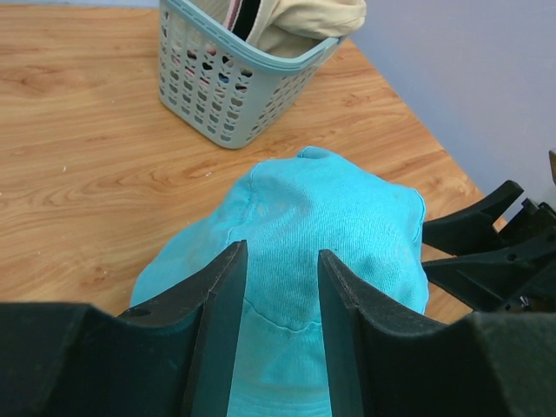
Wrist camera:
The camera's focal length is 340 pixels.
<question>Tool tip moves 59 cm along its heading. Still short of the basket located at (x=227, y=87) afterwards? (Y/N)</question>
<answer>N</answer>
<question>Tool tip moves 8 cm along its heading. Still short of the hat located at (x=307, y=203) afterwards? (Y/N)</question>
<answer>N</answer>
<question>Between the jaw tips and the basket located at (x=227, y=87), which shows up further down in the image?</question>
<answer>The jaw tips are further down in the image.</answer>
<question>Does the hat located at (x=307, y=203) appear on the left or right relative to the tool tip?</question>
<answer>Right, that's it.</answer>
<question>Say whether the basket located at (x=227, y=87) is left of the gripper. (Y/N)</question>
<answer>Y</answer>
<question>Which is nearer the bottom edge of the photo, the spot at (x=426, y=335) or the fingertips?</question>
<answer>The spot at (x=426, y=335) is closer to the bottom edge than the fingertips.</answer>
